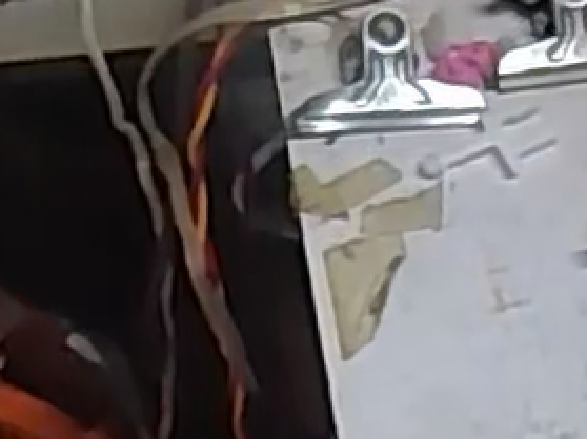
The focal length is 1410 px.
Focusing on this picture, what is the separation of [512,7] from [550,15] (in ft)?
0.042

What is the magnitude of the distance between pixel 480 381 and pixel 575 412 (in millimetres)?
26

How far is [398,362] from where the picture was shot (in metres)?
0.374

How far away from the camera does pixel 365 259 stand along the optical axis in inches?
15.29

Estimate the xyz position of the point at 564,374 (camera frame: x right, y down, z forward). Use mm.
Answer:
(72, 41, 370)

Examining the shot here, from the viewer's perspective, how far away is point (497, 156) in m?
0.404

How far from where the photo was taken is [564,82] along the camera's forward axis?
1.372 ft

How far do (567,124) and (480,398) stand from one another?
0.092 meters

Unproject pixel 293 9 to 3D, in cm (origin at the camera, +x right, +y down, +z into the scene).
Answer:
(0.0, -6.4, 42.7)

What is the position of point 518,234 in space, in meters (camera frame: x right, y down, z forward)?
(0.063, 0.004, 0.391)

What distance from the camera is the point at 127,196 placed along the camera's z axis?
0.805m

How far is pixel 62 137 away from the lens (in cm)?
82.4

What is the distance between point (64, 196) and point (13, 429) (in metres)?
0.139

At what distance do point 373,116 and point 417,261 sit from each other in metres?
0.048

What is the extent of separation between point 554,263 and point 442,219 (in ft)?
0.111

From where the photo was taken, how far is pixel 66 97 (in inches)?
32.32

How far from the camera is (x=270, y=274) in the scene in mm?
957

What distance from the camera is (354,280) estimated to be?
38.4cm
